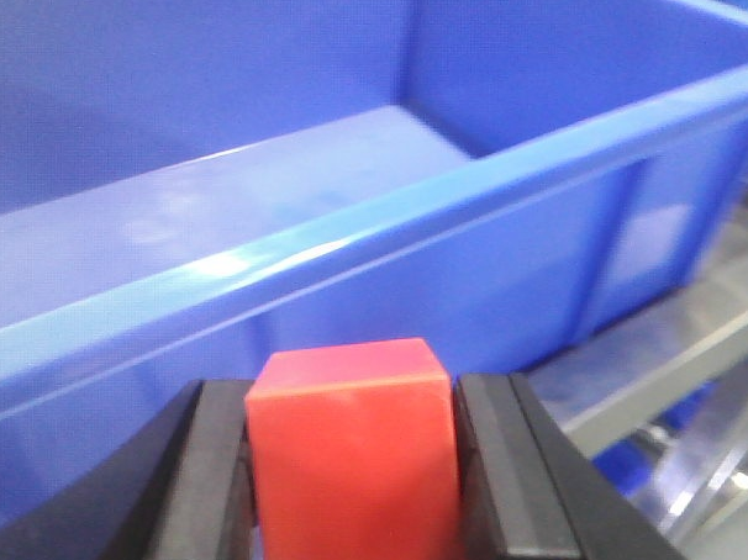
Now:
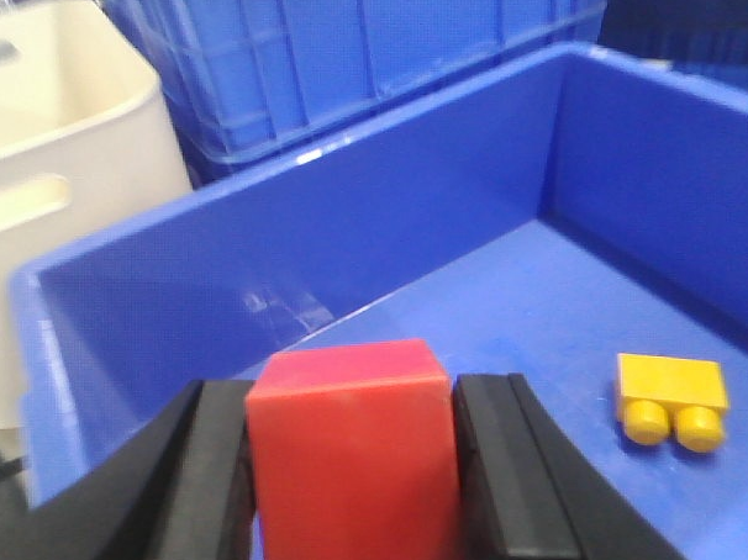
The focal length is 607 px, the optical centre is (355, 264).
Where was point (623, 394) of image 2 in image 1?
hidden
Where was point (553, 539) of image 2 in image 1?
on the gripper
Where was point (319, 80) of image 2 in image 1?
out of view
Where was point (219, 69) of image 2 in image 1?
out of view
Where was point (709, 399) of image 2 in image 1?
hidden
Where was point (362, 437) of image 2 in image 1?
moved
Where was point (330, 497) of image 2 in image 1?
moved
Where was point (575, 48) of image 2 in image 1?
out of view
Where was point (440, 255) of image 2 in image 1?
[291, 121]
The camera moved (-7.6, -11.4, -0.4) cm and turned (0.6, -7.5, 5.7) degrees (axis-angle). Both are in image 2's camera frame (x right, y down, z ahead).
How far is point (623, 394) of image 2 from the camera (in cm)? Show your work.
In image 1: hidden, so can't triangulate
Estimated depth ≈ 40.8 cm
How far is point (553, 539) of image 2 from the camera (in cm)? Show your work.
In image 1: it moves with the camera, so can't triangulate
Estimated depth ≈ 7.4 cm
